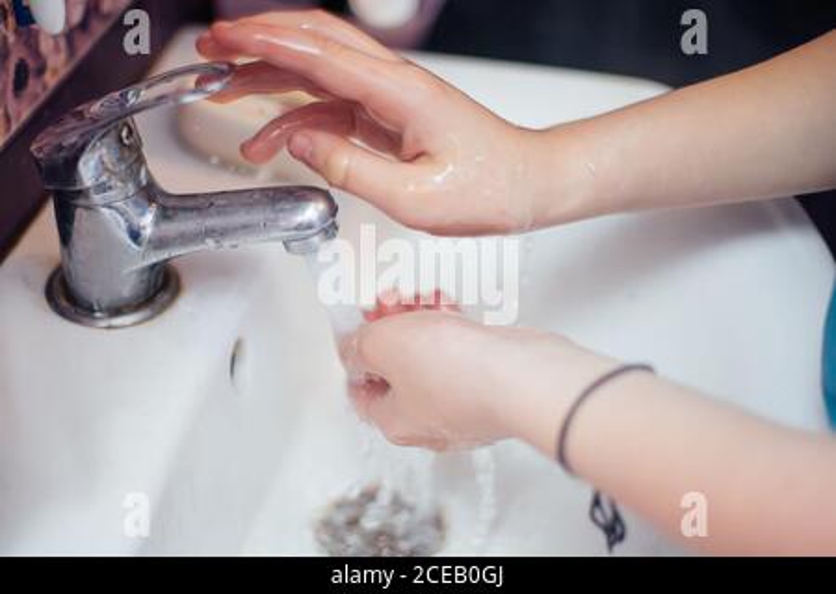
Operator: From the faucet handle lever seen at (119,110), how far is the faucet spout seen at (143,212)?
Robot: About 68 millimeters
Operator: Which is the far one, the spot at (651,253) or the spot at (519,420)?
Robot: The spot at (651,253)
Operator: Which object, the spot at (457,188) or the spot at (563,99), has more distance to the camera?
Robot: The spot at (563,99)
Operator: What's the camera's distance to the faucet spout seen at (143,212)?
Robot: About 682 millimeters
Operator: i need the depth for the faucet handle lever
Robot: About 627 millimeters
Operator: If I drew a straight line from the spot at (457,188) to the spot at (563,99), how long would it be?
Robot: About 231 millimeters
